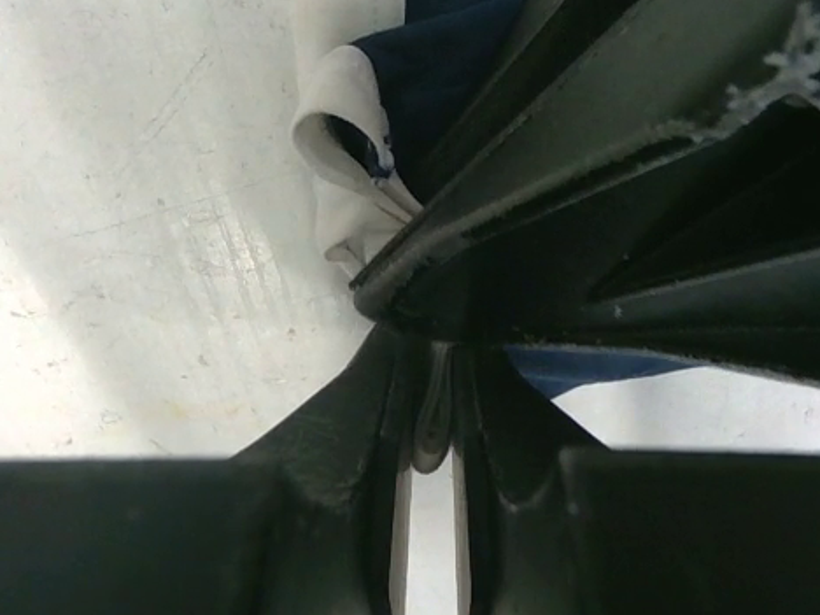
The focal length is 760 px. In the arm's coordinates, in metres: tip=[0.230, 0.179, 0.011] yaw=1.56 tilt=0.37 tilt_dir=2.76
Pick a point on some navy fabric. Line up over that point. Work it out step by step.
Navy fabric: at (433, 55)
Where the gripper would land: (428, 317)
Gap right in the picture ≈ 0.000 m
Gap up in the picture ≈ 0.054 m
Picture right, in the arm's axes = (cos(yaw), sin(yaw)) = (cos(1.56), sin(1.56)) = (0.011, 1.000)
Picture up, in the arm's axes = (-sin(yaw), cos(yaw)) = (-1.000, 0.011)
Move = gap right × picture right + gap up × picture up = 0.000 × (0.011, 1.000) + 0.054 × (-1.000, 0.011) = (-0.054, 0.001) m
Goal = tip + move = (0.230, 0.179) + (-0.054, 0.001) = (0.176, 0.180) m
Length of the move = √((-0.054)² + 0.001²) = 0.054 m
Lined up already (within 0.02 m)? 0.054 ≥ 0.02, so no
